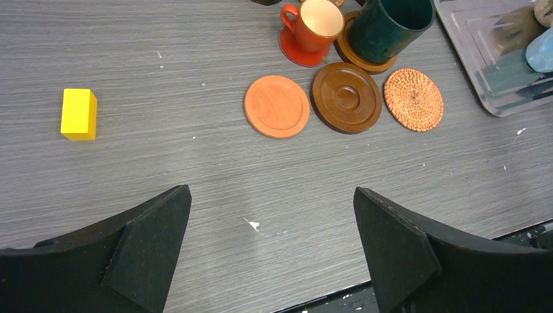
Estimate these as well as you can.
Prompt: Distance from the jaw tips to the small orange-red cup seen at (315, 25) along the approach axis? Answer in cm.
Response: Roughly 27.9 cm

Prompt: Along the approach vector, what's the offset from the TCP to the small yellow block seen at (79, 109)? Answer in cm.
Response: Roughly 14.7 cm

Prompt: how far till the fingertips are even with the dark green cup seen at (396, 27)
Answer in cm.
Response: Roughly 27.0 cm

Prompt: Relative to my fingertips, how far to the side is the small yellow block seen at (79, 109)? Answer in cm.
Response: 20.4 cm to the left

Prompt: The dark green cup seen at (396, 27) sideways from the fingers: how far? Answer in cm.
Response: 15.6 cm to the right

